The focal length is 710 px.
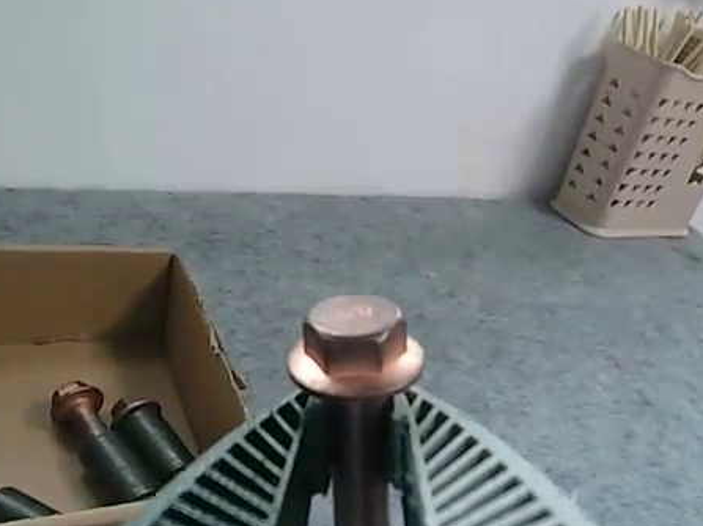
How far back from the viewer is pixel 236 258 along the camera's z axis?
1.430 feet

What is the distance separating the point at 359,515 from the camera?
0.119 meters

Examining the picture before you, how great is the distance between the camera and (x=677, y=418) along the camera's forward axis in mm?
408

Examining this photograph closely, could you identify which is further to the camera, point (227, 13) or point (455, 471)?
point (227, 13)

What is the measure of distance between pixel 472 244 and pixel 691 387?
0.189 meters

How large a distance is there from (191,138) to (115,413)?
25.8cm

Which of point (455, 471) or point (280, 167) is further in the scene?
point (280, 167)

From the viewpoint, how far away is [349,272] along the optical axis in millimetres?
458

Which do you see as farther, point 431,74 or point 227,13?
point 431,74

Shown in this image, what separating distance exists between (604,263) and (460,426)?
52.0cm

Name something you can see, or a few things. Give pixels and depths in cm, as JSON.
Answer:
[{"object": "copper bolt", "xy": [359, 357], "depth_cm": 11.2}]

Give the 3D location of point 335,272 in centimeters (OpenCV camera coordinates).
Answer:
(-1.0, 0.6, 45.3)

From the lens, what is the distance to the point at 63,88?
43.2 cm

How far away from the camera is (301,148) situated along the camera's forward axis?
533mm

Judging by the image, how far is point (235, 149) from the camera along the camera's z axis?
50.7 centimetres

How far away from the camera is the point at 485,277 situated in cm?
50.5

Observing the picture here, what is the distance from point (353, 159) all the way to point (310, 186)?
4.0 centimetres

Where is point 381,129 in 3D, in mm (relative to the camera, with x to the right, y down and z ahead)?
(24, -105, 561)
